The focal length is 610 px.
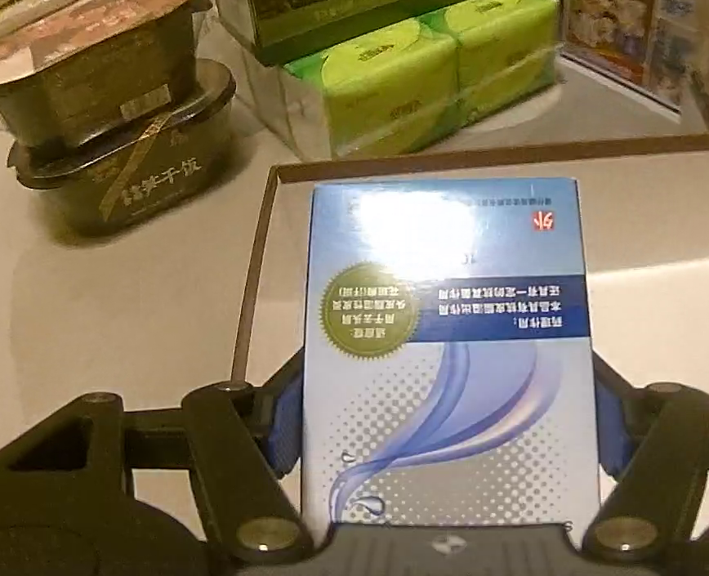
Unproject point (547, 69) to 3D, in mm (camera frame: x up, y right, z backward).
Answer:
(216, 189, -555)

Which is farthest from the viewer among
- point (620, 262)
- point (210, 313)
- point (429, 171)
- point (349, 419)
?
point (210, 313)

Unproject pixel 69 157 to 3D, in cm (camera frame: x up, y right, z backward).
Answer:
(9.9, -23.8, -45.6)

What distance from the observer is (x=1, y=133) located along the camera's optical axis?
0.662 meters

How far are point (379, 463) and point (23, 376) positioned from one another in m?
0.401

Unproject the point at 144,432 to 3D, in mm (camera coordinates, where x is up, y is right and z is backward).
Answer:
(-24, -35, -94)

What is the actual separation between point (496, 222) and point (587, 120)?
0.474 meters

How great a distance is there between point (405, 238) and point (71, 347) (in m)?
0.382

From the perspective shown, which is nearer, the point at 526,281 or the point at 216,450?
the point at 216,450

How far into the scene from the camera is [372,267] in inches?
5.05

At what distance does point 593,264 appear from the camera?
0.399 m

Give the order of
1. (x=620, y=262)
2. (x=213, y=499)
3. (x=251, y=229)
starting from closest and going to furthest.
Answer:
(x=213, y=499), (x=620, y=262), (x=251, y=229)

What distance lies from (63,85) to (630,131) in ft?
1.624

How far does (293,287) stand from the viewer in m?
0.360

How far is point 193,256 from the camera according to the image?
0.480 metres

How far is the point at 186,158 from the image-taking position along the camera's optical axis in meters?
0.502

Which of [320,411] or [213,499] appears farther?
[320,411]

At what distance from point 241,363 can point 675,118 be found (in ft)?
1.596

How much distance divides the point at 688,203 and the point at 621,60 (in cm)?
26.9

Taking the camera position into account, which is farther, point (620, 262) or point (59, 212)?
point (59, 212)

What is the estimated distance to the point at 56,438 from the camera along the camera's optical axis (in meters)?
0.086

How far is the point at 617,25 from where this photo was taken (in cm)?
52.8

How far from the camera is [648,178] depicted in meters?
0.340
